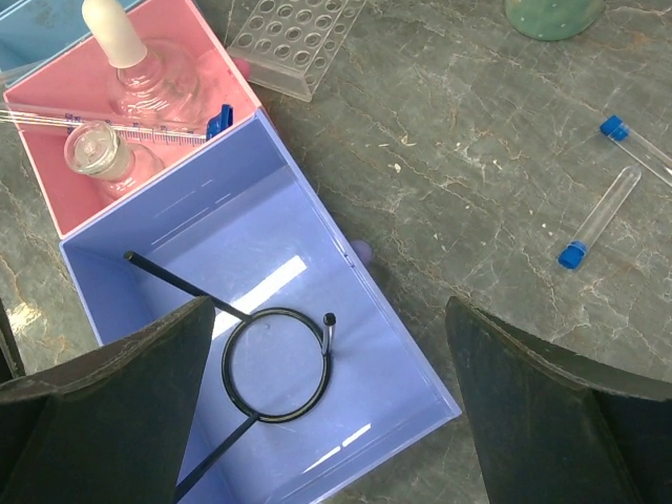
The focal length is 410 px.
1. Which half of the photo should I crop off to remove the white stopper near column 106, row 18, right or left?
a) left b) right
a
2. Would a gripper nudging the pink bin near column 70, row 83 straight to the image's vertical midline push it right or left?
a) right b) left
a
